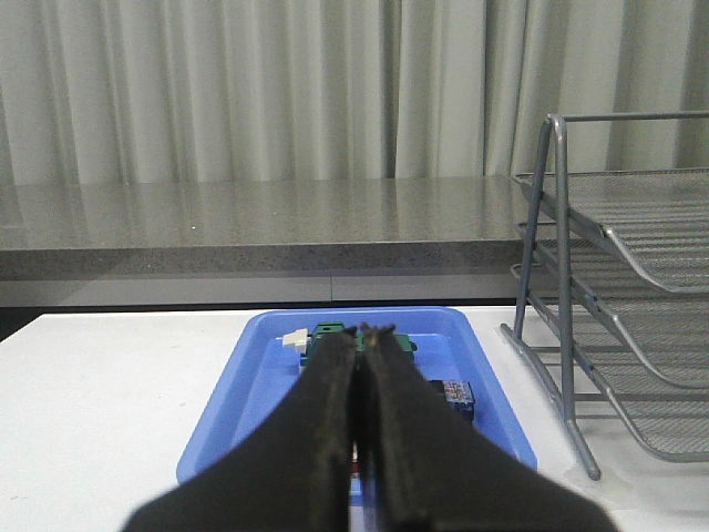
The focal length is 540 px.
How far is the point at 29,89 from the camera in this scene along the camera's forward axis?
127.4 centimetres

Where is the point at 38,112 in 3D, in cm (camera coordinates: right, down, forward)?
(-74.9, -30.4, 129.4)

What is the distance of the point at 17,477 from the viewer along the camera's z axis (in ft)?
1.463

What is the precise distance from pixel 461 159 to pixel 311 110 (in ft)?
1.186

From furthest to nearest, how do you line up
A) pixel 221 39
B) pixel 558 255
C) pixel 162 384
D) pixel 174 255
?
pixel 221 39, pixel 174 255, pixel 162 384, pixel 558 255

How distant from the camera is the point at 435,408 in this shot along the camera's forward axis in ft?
0.271

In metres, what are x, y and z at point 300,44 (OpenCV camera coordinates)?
(-0.123, -0.442, 1.227)

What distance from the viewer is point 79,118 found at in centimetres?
128.1

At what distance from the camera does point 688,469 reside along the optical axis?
0.429 meters

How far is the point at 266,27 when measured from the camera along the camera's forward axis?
120.9cm

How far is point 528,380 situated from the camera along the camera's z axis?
0.567 m

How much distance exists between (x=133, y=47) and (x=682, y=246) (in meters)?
1.208

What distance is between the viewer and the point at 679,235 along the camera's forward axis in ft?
1.684

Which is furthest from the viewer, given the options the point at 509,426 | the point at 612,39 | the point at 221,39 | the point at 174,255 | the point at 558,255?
the point at 221,39

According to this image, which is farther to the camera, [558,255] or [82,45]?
[82,45]

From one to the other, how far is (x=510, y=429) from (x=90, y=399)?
1.358ft

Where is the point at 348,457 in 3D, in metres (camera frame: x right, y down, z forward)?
(-0.001, 0.032, 0.082)

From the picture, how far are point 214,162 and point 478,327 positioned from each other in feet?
2.859

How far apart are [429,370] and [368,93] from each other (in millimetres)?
792

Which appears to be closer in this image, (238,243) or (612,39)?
(238,243)

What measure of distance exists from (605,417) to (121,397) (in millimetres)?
471

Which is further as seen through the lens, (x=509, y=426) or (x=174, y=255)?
(x=174, y=255)

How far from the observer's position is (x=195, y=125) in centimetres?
130.4
